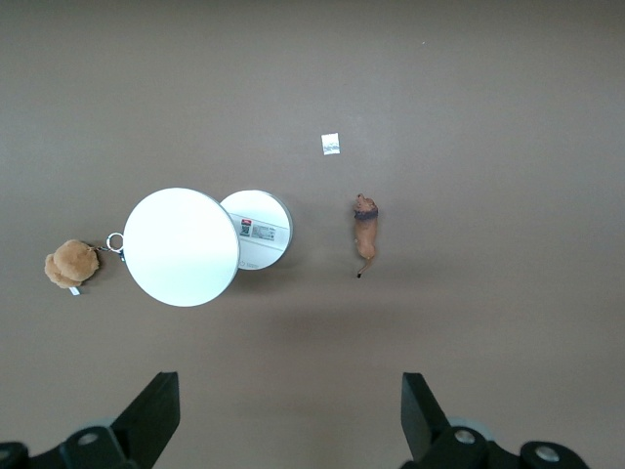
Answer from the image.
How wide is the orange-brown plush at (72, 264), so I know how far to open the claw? 0.076 meters.
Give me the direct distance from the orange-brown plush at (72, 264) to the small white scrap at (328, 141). 0.429 meters.
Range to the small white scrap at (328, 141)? 0.563 meters.
